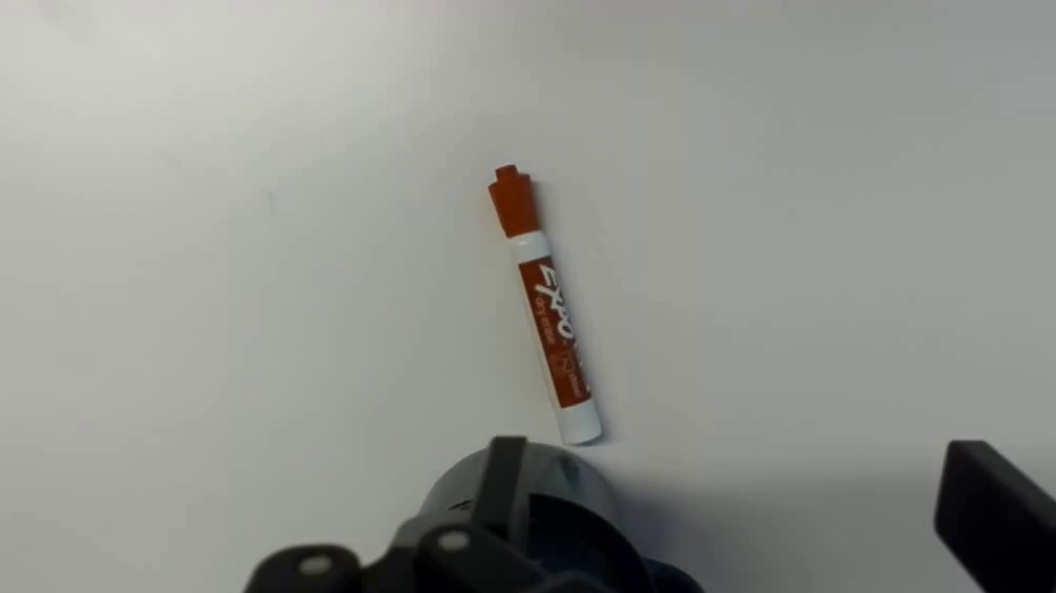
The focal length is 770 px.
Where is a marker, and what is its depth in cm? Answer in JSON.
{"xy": [551, 315], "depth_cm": 33.8}
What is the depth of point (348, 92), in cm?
32.2
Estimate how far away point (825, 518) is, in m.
0.368
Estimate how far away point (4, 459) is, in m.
0.341
